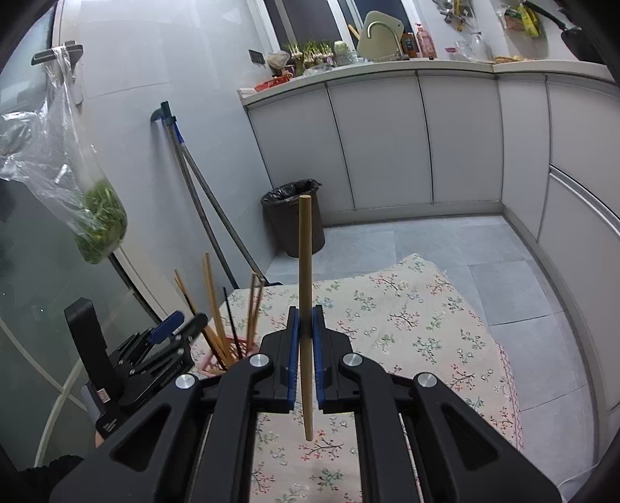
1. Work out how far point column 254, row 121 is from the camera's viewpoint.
approx. 101 centimeters
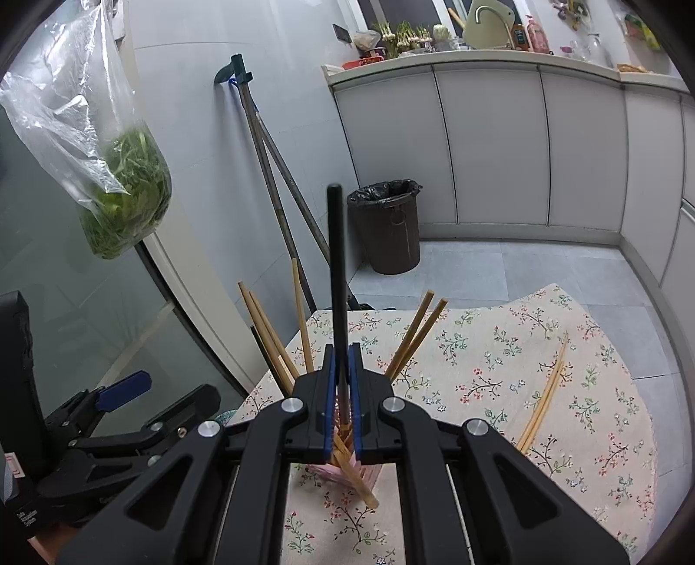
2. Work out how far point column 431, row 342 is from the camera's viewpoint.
approx. 35 centimeters
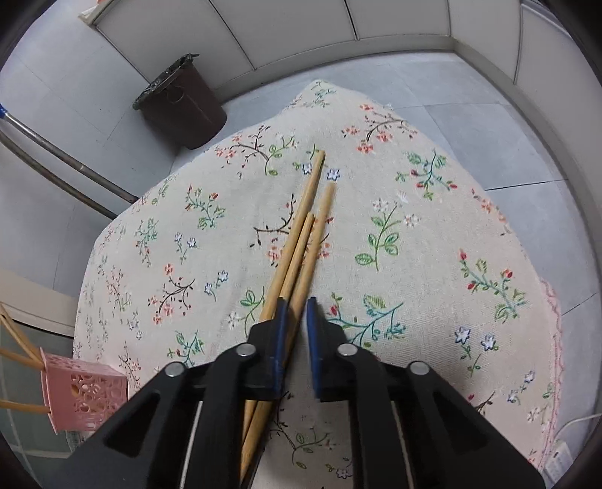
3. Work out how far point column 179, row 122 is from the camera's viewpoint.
approx. 62 centimeters
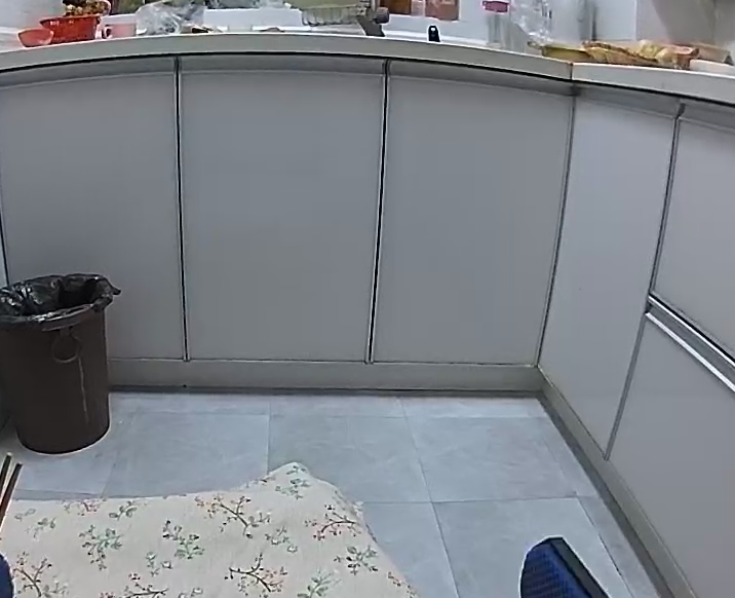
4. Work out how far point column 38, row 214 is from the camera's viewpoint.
approx. 119 centimeters
